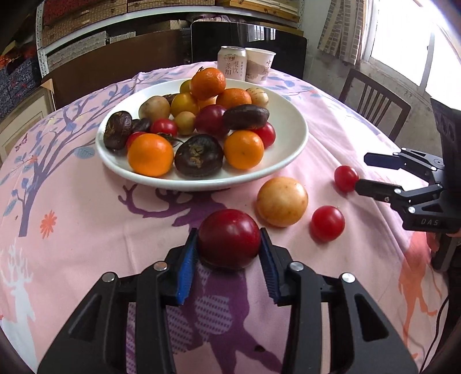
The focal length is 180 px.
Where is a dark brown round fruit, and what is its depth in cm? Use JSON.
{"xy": [199, 157], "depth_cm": 14.5}
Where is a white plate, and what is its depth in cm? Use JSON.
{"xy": [290, 126], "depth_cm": 20.3}
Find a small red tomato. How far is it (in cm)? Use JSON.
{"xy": [327, 222], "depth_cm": 12.2}
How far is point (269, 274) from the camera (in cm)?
8.1
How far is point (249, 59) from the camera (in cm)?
31.4
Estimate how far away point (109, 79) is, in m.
0.691
